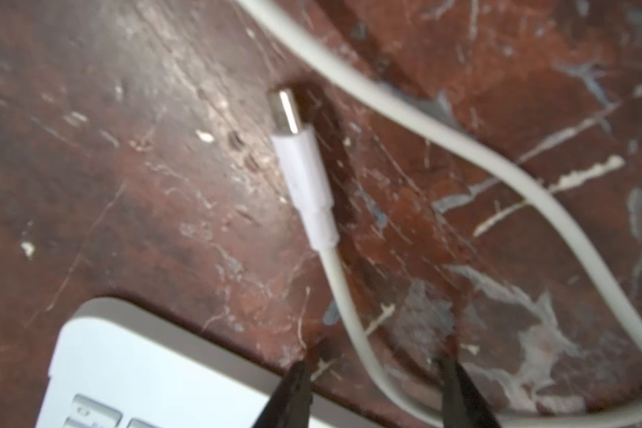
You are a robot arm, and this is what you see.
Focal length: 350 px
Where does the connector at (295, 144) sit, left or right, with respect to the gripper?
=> left
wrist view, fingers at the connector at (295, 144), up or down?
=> up
